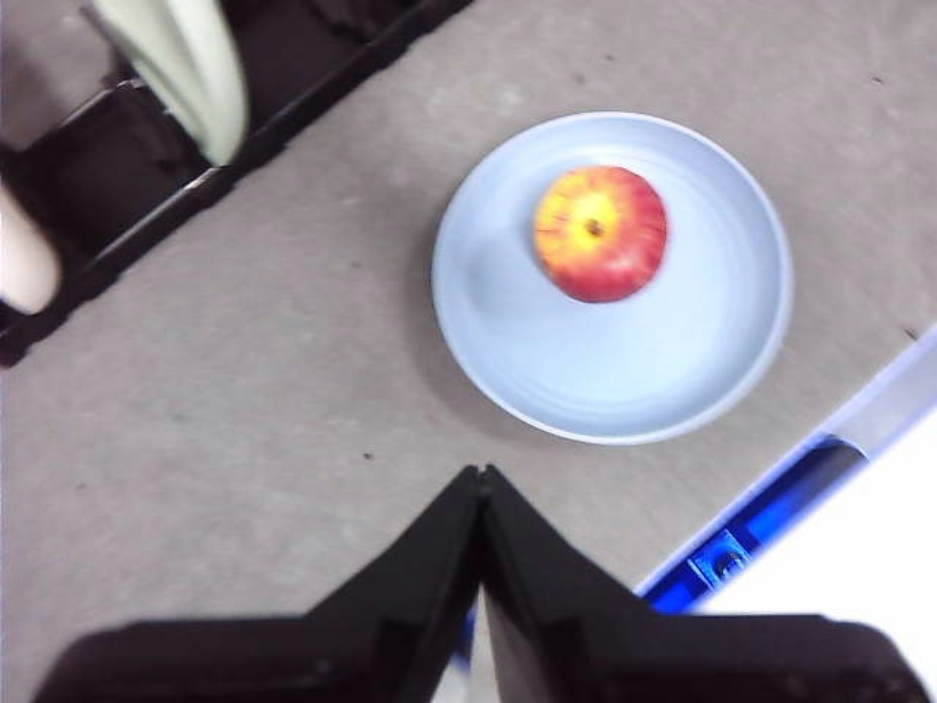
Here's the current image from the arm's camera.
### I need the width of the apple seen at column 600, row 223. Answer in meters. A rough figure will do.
0.07 meters

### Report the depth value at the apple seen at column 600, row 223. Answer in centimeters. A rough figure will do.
35 centimeters

